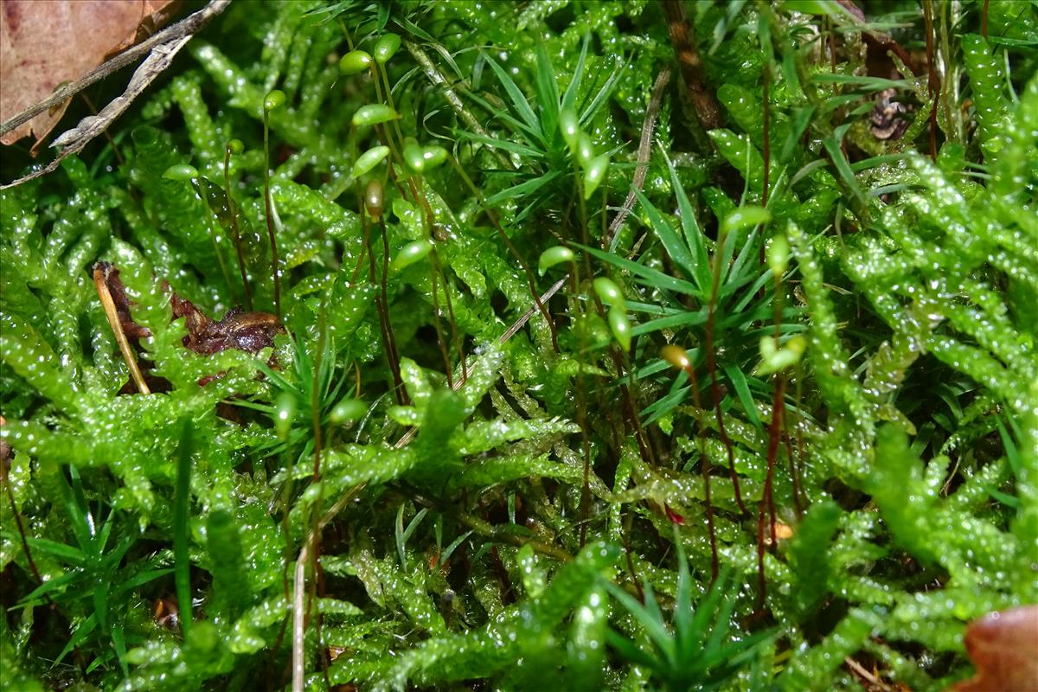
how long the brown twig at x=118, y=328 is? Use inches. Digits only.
0.6
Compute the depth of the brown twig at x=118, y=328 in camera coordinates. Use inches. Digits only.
5.3
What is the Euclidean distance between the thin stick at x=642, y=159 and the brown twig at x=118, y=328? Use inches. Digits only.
2.5
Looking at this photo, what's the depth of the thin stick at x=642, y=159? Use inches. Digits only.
5.1
